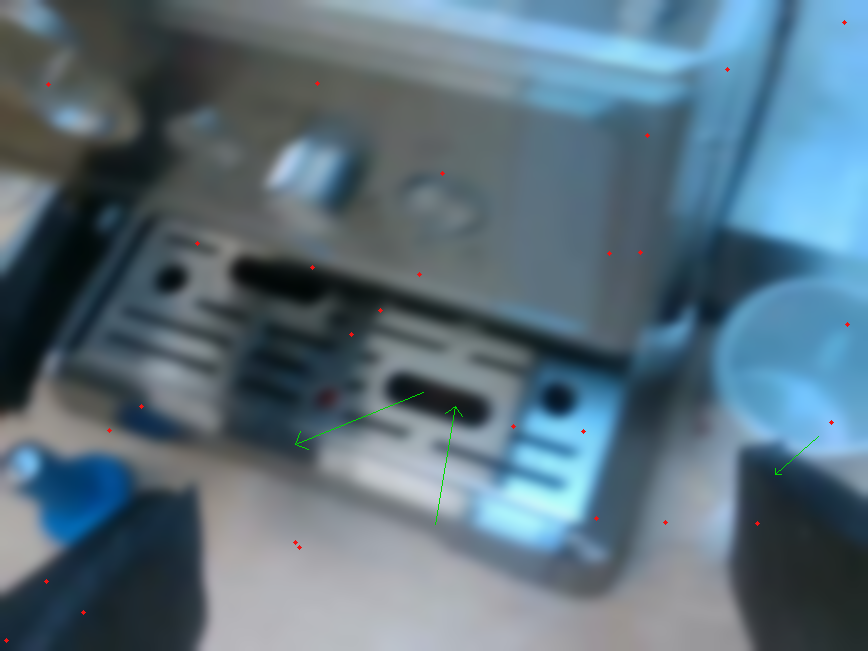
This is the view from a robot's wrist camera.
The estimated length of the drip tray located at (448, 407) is 32 centimetres.
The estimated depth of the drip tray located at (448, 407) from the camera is 41 centimetres.
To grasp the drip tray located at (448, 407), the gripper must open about 10 centimetres.
